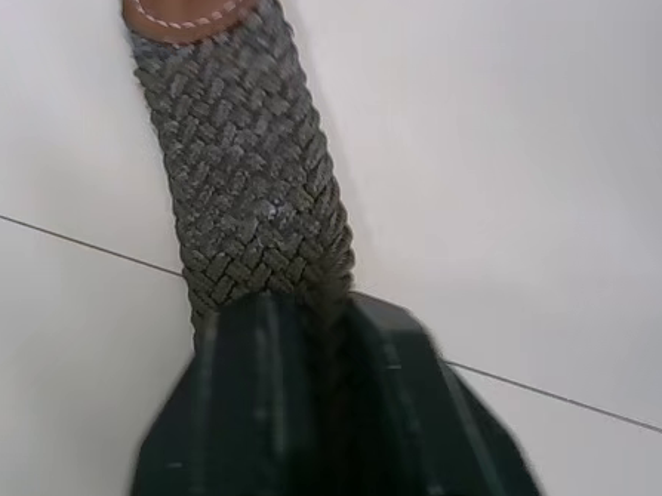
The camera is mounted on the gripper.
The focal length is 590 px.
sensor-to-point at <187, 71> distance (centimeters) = 10.6
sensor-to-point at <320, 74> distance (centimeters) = 11.4
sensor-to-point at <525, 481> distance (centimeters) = 6.3
